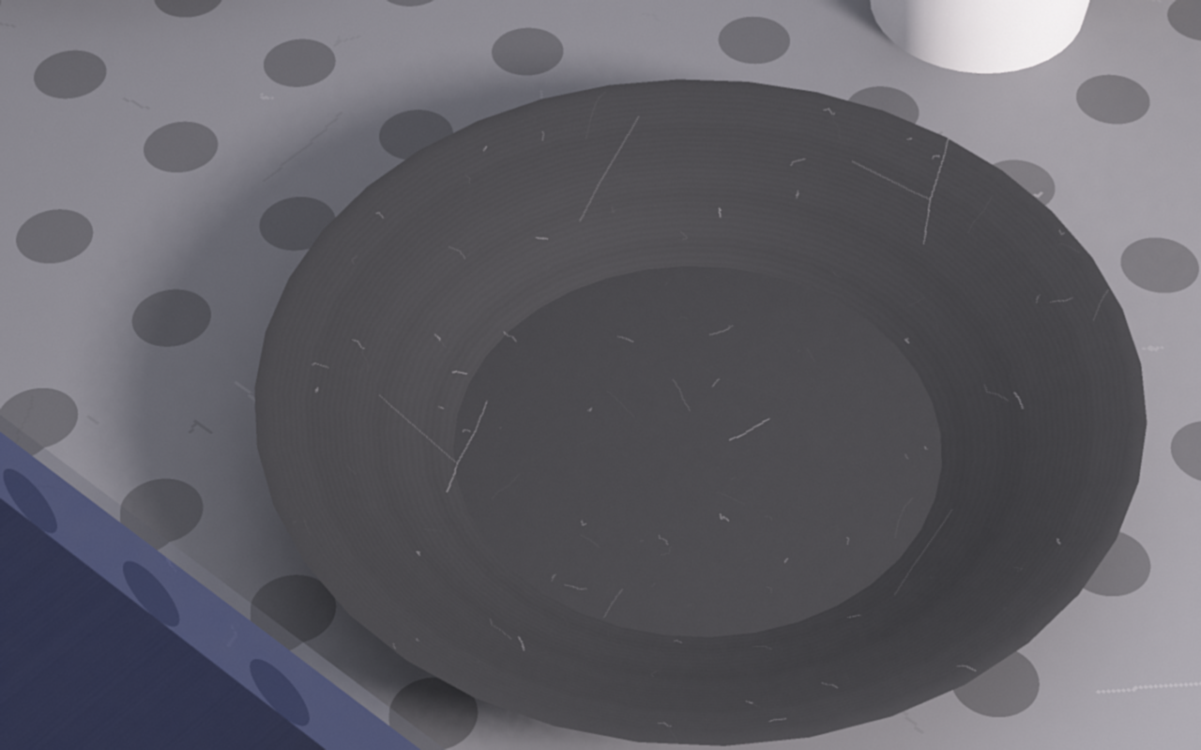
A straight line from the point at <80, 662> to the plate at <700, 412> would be 32.5 in long.
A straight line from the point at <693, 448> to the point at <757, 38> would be 4.9 in long.
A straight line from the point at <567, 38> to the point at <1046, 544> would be 7.2 in long.
